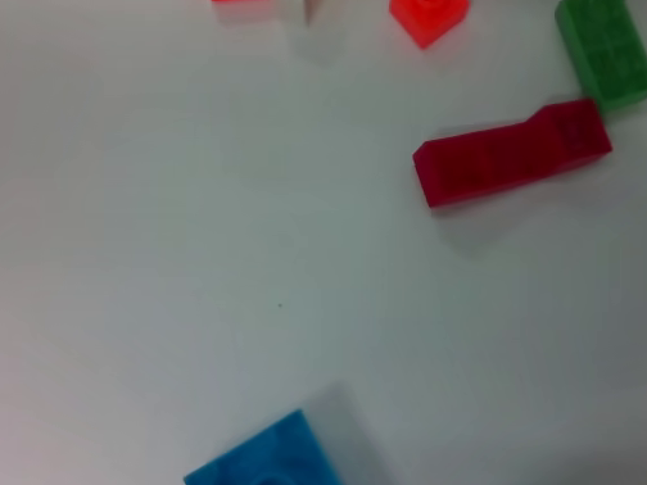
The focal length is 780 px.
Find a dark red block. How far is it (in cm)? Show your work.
Pixel: (469, 166)
Edges: (420, 179), (602, 125)
Apparent size = sqrt((602 - 420)**2 + (179 - 125)**2) = 190 px
True size ~ 4.8 cm
Depth = focal length * true size / apparent size = 780 * 4.8 / 190 = 19.7 cm
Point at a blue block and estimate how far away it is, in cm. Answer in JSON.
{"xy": [275, 484], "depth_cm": 17.8}
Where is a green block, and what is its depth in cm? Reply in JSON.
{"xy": [605, 48], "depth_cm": 20.1}
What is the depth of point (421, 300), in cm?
19.7
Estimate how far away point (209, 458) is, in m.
0.187
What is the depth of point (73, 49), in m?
0.211
